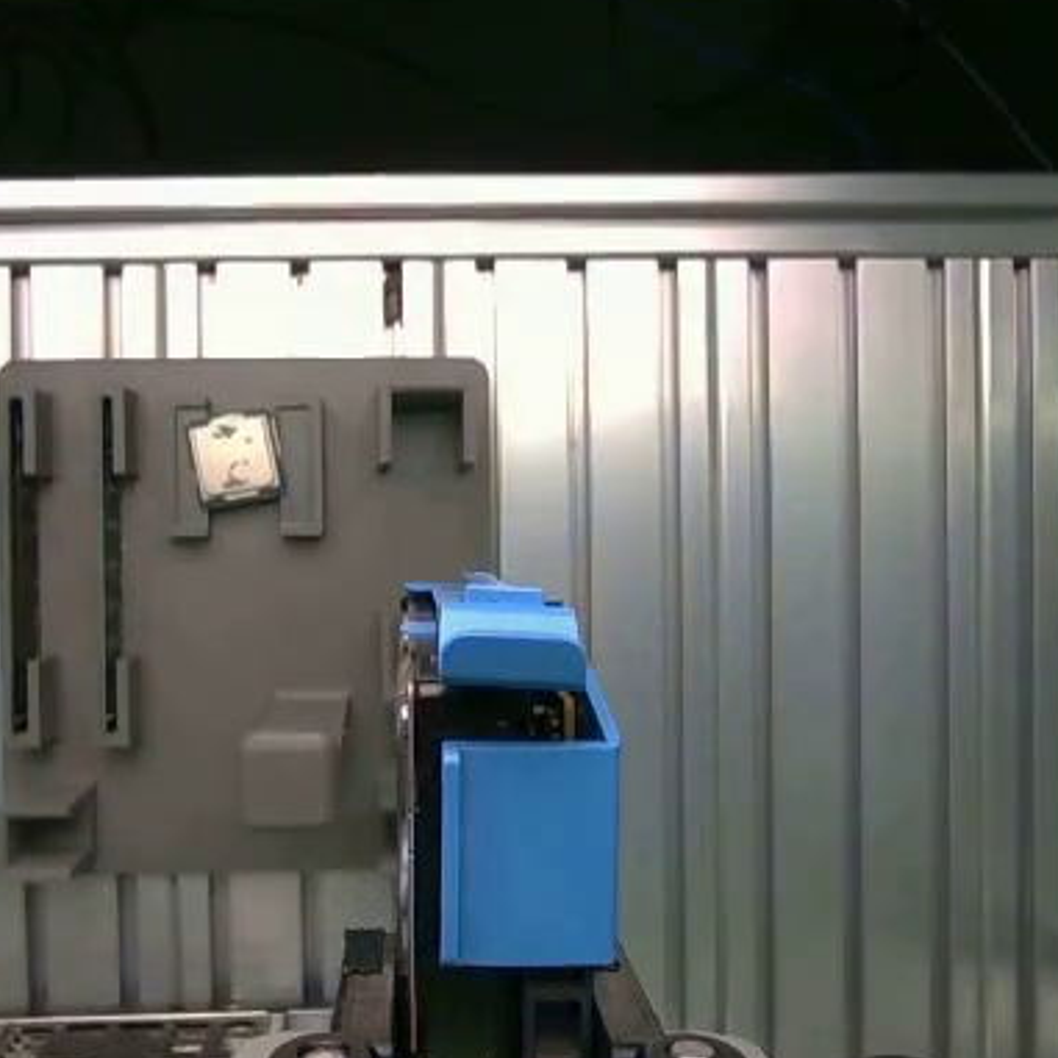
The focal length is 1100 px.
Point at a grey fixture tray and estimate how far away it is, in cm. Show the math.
Position in the image: (198, 648)
Endpoints: (245, 361), (253, 867)
Size in the image = sqrt((253 - 245)^2 + (867 - 361)^2) = 506 px
Actual size: about 21.3 cm
Distance = focal length * actual size / size in the image = 1100 * 21.3 / 506 = 46.3 cm
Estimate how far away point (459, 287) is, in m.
0.470
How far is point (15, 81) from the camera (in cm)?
125.8
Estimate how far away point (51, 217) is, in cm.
46.3
